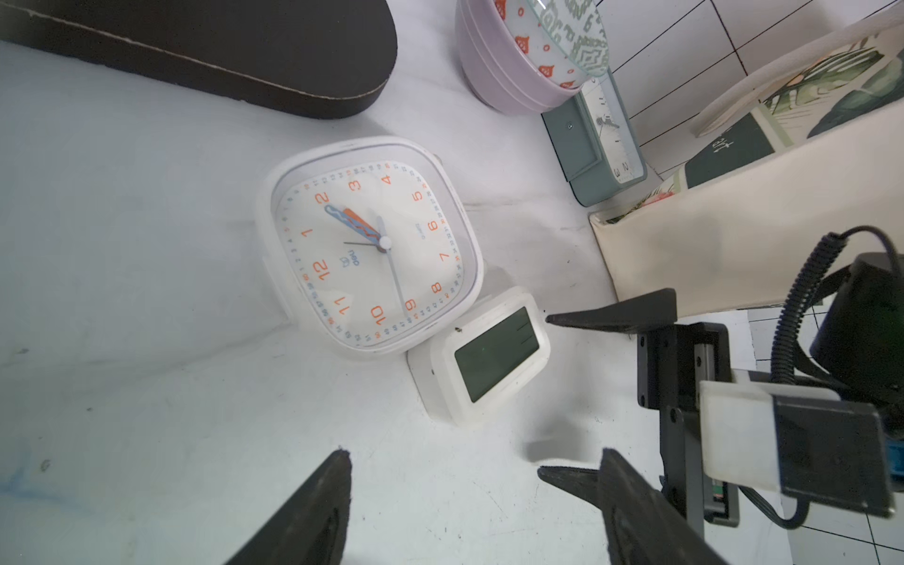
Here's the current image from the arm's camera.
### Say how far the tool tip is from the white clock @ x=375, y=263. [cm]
The Euclidean distance from the gripper fingertips to the white clock @ x=375, y=263 is 8.8 centimetres.

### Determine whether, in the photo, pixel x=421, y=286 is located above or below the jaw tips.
Pixel x=421, y=286 appears above the jaw tips in the photo.

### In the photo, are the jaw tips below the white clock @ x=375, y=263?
Yes.

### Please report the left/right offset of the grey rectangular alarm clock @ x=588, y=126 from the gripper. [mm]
Compared with the fingertips, the grey rectangular alarm clock @ x=588, y=126 sits off to the side by 113 millimetres right.

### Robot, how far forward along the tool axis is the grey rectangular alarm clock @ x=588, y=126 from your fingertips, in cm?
The approach depth from the fingertips to the grey rectangular alarm clock @ x=588, y=126 is about 26.6 centimetres.

